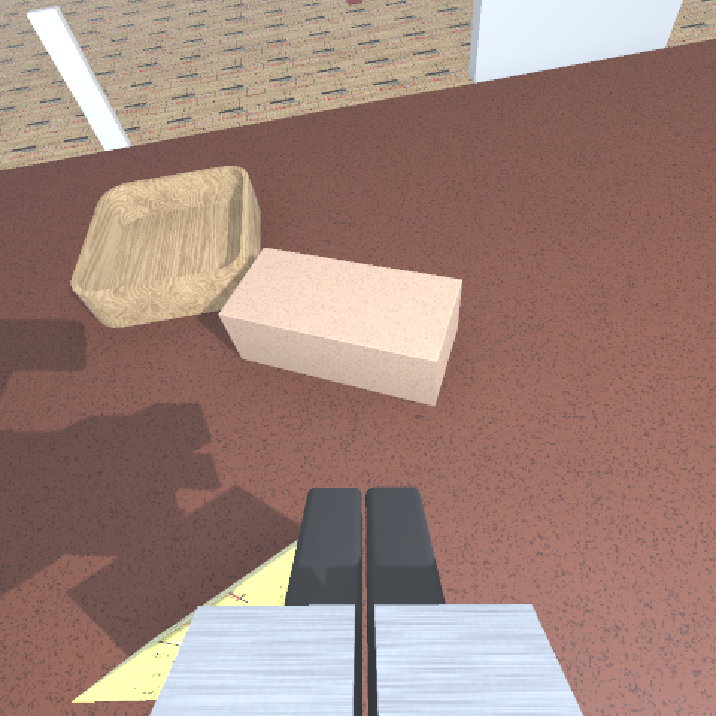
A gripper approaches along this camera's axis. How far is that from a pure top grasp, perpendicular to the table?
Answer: About 37 deg
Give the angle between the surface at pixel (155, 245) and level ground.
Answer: About 0 deg
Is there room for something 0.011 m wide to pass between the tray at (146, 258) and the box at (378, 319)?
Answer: Yes
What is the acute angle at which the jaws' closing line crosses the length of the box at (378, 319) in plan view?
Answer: About 20 deg
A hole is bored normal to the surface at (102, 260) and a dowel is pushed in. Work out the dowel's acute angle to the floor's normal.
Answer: About 90 deg
